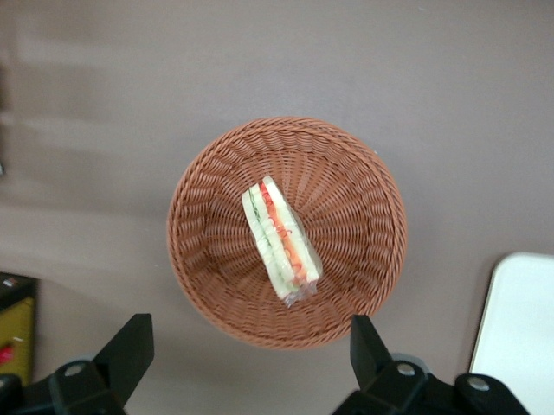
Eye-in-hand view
> Sideways distance, fingertips to the sandwich at x=281, y=243, in centimetres?
1.6 centimeters to the right
> how far sideways is the round reddish-brown wicker basket at x=363, y=181 from the tool tip
A: 11.9 centimeters to the left
B: 11.9 centimeters to the right
B
> would 40 centimeters of forward travel leave the gripper short of the sandwich at x=281, y=243
A: Yes
B: No
B
> How far do you have to raise or lower the gripper, in its own frame, to point straight at the round reddish-brown wicker basket at x=363, y=181?
A: 4.8 centimeters up
B: 4.8 centimeters down
A
